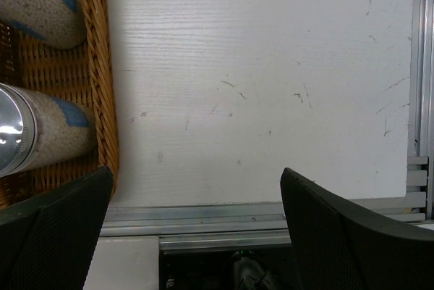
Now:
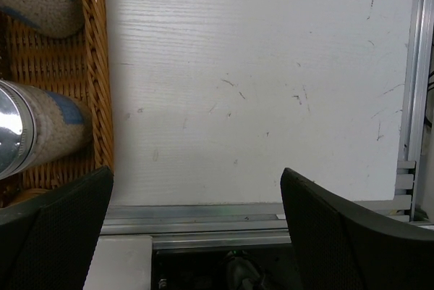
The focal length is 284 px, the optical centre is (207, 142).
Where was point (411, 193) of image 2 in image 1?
[425, 190]
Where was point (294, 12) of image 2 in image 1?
[291, 12]
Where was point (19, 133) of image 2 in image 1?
[21, 131]
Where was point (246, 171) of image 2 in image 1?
[250, 170]
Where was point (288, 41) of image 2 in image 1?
[286, 41]
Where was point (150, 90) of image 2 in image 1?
[153, 94]
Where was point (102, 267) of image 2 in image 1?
[111, 267]
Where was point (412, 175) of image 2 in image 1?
[425, 171]
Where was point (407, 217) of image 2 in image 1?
[423, 215]
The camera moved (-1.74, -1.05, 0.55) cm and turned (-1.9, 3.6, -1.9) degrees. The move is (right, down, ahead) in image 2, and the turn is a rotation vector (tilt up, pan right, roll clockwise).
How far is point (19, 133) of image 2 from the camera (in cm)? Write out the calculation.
Same point in image 1: (21, 131)
Lens distortion: small
Corrected for the turn = (21, 131) rotated by (1.9, -3.6, 1.9) degrees = (-5, 114)
Disparity in x = -5 − 19 = -24 px
Pixels from centre = -5 − 207 = -212 px
Depth = (focal length × move right − pixels from centre × move ahead) ÷ disparity = (284 × (-1.74) − (-212) × 0.55) ÷ (-24) = (-494.16 − (-116.6)) ÷ (-24) = -377.56 ÷ (-24) = 15.7 cm
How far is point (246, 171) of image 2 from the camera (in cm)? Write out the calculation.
Same point in image 1: (250, 170)
Lens distortion: small
Corrected for the turn = (250, 170) rotated by (1.9, -3.6, 1.9) degrees = (231, 161)
Disparity in x = 231 − 246 = -15 px
Pixels from centre = 231 − 207 = 24 px
Depth = (focal length × move right − pixels from centre × move ahead) ÷ disparity = (284 × (-1.74) − 24 × 0.55) ÷ (-15) = (-494.16 − 13.2) ÷ (-15) = -507.36 ÷ (-15) = 33.8 cm
